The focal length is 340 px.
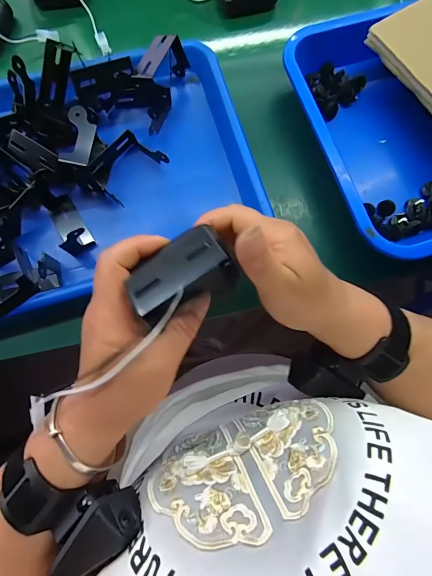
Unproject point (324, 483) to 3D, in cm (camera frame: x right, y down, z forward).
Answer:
(6.1, 11.0, 20.6)

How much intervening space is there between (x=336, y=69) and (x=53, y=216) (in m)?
0.351

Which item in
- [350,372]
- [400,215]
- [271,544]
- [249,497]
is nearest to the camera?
[271,544]

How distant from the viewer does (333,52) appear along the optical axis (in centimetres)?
35.4

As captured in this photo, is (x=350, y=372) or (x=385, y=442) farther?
(x=350, y=372)

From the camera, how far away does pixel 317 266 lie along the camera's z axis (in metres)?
0.225

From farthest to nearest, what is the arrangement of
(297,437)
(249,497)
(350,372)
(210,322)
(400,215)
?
(210,322) → (400,215) → (350,372) → (297,437) → (249,497)

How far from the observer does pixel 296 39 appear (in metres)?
0.329

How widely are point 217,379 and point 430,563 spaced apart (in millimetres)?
288

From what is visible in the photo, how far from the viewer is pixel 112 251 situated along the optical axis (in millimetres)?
197

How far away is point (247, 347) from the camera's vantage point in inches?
20.15

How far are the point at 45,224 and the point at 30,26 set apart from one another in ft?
0.918

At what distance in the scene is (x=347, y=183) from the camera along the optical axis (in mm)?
307

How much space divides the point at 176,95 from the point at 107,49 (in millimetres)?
106

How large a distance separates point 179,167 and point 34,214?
155mm

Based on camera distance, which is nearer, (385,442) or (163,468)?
(385,442)

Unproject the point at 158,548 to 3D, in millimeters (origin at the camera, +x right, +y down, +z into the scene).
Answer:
(-32, 142, 197)

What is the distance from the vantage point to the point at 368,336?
0.253m

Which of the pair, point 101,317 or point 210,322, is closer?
point 101,317

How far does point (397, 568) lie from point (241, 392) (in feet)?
0.587

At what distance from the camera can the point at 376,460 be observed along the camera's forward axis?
0.707 ft

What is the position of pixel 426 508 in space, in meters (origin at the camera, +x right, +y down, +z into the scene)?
(0.107, 0.112, 0.189)

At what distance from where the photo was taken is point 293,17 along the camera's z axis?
0.414 meters
